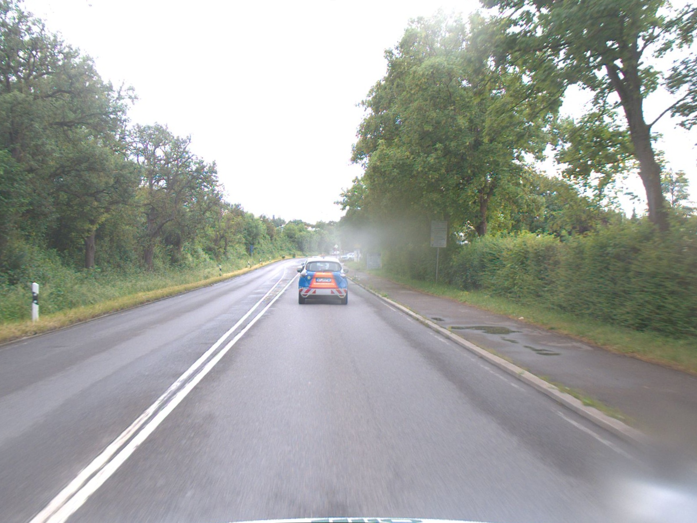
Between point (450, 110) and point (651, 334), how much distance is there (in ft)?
60.1

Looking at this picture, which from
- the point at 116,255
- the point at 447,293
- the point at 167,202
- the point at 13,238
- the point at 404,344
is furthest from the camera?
the point at 167,202

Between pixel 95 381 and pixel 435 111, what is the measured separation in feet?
77.6

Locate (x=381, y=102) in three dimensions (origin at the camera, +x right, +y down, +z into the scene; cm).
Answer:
(173, -785, 3644)

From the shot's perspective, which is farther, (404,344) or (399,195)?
(399,195)

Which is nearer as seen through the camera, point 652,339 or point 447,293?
point 652,339

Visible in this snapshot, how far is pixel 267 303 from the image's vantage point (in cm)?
2202

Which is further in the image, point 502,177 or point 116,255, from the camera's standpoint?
point 116,255

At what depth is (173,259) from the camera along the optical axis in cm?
5402

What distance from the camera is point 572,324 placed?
1466 centimetres

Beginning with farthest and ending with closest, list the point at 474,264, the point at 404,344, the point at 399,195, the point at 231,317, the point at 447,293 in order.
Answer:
the point at 399,195
the point at 474,264
the point at 447,293
the point at 231,317
the point at 404,344

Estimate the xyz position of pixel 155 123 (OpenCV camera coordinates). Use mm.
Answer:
(-12520, -8540, 45186)

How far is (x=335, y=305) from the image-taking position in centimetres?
2163

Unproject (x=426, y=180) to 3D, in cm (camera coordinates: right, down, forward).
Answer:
(332, -329, 3005)

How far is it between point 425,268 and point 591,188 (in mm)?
19975

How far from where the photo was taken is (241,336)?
1308 cm

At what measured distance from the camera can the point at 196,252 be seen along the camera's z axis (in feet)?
215

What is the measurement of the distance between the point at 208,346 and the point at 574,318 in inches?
333

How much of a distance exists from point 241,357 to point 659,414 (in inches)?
232

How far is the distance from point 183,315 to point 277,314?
2.58 meters

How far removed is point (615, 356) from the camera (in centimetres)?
1047

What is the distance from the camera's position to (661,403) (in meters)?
7.28

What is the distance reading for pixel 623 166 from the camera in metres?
18.4
